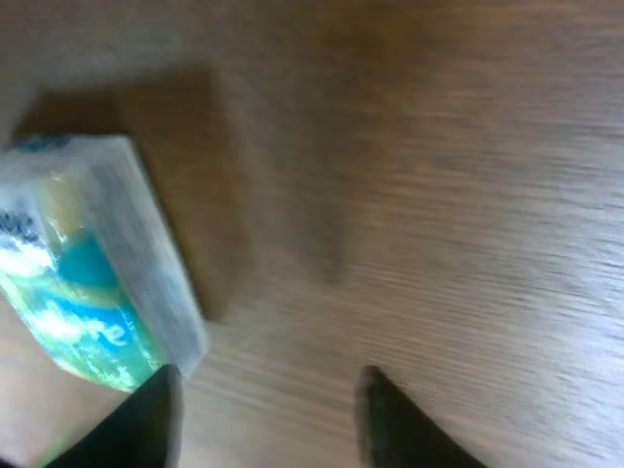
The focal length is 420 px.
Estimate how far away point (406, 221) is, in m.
0.093
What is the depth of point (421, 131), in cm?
8.1
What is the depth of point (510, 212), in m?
0.083
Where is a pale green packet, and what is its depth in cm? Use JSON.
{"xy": [50, 209], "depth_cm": 8.8}
